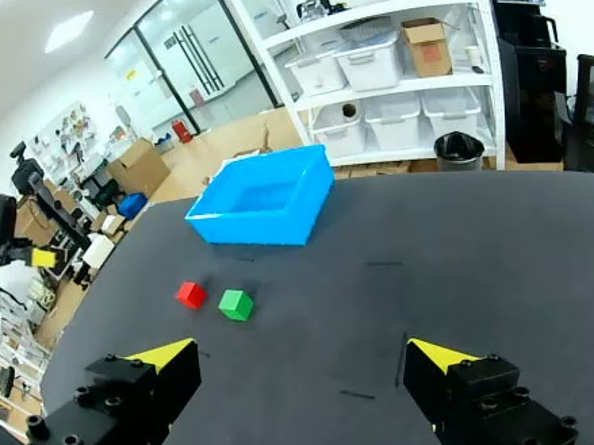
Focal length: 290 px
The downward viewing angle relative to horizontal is 37°.
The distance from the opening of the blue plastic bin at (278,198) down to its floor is 0.068 m.
